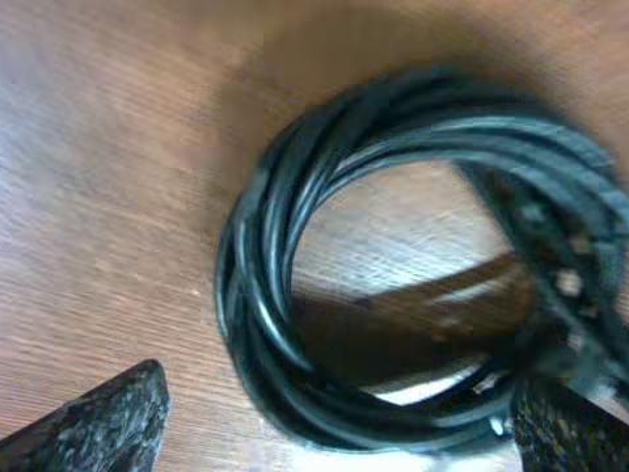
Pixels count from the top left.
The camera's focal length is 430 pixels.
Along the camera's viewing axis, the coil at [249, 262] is 11 centimeters out.
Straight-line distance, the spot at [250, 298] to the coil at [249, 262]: 1 centimeter.
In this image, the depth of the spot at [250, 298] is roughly 12 centimeters.
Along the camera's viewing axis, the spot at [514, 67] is 12 centimeters out.
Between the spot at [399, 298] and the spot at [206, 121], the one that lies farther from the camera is the spot at [399, 298].
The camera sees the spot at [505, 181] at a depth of 13 centimeters.
